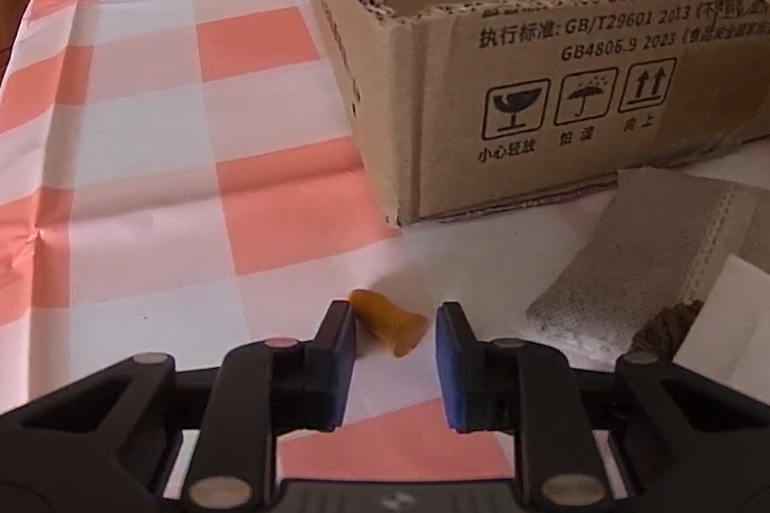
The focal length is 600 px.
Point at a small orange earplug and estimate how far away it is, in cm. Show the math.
Position in the image: (390, 324)
Opposite edges: (356, 290), (419, 344)
Span in pixels = √((419 − 356)² + (344 − 290)²) = 83 px
Actual span ≈ 2.3 cm
Distance = focal length × actual span ÷ span in pixels = 600 × 2.3 ÷ 83 = 16.6 cm
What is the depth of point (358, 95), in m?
0.195
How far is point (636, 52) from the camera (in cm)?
17.0
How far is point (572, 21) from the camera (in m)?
0.155
